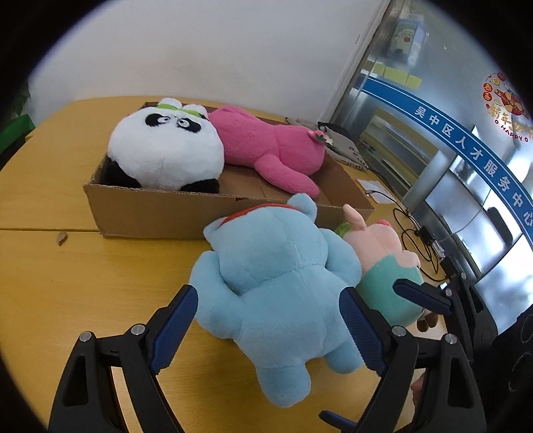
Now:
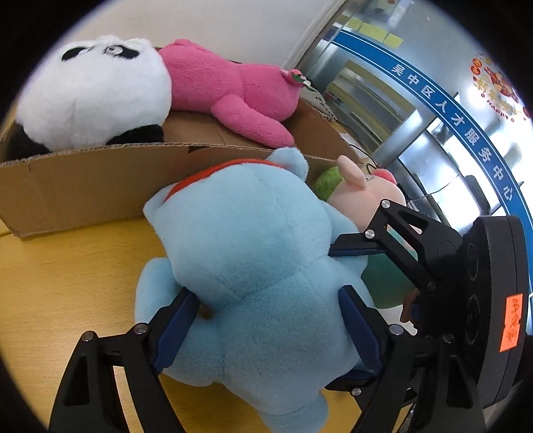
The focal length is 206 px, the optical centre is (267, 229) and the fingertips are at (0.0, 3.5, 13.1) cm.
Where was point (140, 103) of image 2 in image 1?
[203, 164]
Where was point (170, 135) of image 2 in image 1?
[224, 185]
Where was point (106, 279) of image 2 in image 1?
[170, 273]
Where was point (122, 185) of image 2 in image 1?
[193, 217]
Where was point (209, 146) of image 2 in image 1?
[249, 200]
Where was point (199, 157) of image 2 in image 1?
[242, 203]
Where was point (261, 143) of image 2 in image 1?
[292, 193]
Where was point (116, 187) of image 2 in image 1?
[188, 217]
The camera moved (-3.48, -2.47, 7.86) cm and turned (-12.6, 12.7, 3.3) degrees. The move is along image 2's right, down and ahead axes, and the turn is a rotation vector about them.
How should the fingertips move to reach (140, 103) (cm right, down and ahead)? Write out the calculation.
Same point in image 1: (203, 164)
Lens distortion: too large to triangulate
Depth ≈ 11.6 cm
Right of the camera ≈ -10.1 cm
Down from the camera ≈ -10.0 cm
Offset = (right, down, depth) − fingertips = (-10.1, -10.0, 11.6) − (0.0, 3.5, 13.1) = (-10.1, -13.5, -1.5) cm
Is that point where the fingertips would close? no
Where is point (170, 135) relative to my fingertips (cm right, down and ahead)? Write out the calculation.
Same point in image 1: (224, 185)
Lens distortion: too large to triangulate
Depth ≈ 22.7 cm
Right of the camera ≈ -12.6 cm
Down from the camera ≈ -12.3 cm
Offset = (right, down, depth) − fingertips = (-12.6, -12.3, 22.7) − (0.0, 3.5, 13.1) = (-12.6, -15.8, 9.6) cm
Is that point where the fingertips would close? no
